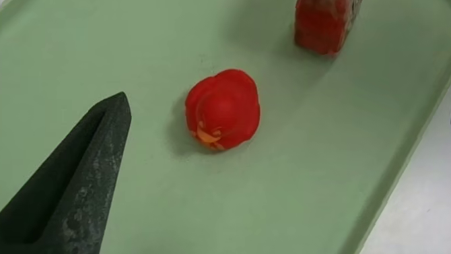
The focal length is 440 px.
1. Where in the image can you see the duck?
(221, 110)
